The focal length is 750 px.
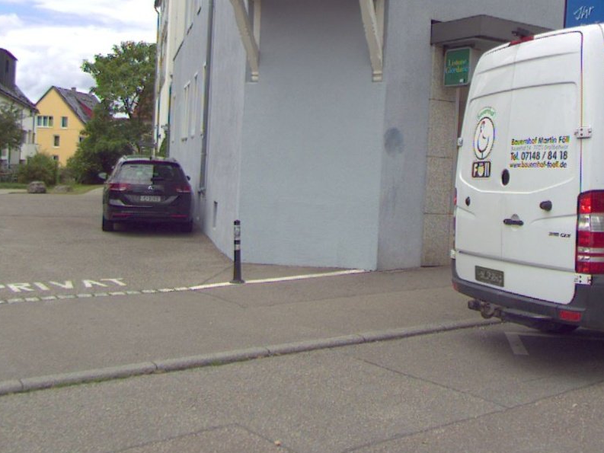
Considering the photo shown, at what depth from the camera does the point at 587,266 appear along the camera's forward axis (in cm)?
549

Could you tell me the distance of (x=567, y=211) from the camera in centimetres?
552

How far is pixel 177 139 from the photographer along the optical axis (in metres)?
22.5

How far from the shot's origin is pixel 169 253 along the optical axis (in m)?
11.5

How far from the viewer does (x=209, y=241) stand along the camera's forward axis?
42.9 feet

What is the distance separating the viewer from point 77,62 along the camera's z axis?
178ft

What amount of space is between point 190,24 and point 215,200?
26.6ft

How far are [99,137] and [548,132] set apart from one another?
4883 centimetres

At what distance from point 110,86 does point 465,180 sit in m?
47.5

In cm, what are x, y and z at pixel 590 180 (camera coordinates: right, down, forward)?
(206, -33, 542)

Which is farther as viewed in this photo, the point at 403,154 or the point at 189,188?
the point at 189,188

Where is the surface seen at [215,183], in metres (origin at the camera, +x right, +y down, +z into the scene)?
(-1.54, -0.74, 13.22)

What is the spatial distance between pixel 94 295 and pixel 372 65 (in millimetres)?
4859

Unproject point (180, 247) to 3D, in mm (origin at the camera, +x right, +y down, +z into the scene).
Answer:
(-1999, 321, 12254)

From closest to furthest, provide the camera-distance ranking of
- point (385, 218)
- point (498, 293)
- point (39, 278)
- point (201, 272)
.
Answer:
point (498, 293) → point (39, 278) → point (201, 272) → point (385, 218)

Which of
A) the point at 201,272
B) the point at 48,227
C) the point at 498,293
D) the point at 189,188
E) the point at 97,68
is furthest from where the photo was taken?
the point at 97,68

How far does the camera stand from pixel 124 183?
1409 centimetres

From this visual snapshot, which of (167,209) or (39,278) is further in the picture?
(167,209)

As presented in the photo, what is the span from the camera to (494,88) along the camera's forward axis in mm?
6349

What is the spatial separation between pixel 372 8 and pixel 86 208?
34.1 ft

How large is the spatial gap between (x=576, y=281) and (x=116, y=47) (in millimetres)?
53286

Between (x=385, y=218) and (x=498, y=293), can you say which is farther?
(x=385, y=218)

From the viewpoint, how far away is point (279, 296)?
834 centimetres
